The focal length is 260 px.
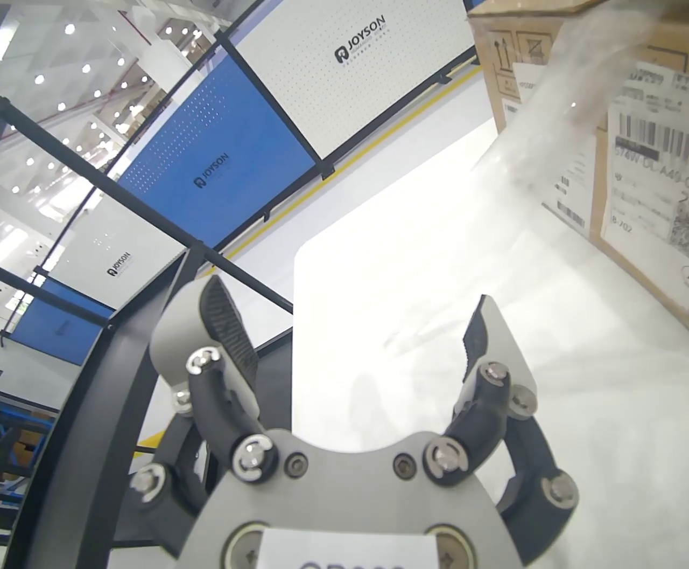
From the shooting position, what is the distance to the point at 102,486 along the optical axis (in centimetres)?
22.5

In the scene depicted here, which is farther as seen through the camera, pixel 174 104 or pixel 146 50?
pixel 146 50

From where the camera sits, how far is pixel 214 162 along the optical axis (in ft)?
6.857

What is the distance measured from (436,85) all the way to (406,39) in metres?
0.442

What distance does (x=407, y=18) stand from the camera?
5.559 ft

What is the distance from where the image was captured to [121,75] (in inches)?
115.14

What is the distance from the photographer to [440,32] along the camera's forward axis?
5.840ft

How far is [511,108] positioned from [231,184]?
2473 millimetres

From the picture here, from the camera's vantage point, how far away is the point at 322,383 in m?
0.279

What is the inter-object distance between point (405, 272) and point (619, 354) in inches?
7.49

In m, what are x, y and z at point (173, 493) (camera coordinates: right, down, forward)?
(-0.044, 0.052, 0.060)

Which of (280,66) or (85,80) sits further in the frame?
(85,80)

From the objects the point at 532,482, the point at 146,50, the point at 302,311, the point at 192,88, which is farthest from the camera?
the point at 146,50

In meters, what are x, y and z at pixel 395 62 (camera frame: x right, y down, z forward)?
(0.337, -1.685, 1.871)

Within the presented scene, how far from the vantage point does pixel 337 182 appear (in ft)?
6.960

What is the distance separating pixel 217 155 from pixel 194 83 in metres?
0.492

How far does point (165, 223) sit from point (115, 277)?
119.79 inches

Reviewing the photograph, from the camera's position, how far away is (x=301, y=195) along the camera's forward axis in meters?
2.398

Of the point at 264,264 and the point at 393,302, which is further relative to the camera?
the point at 264,264

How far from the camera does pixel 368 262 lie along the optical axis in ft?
1.121

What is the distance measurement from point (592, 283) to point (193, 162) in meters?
2.586

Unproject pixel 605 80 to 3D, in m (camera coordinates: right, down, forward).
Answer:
(0.123, -0.099, 0.107)

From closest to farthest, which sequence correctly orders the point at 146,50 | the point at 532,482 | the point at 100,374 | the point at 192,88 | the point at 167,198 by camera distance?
the point at 532,482 < the point at 100,374 < the point at 192,88 < the point at 167,198 < the point at 146,50
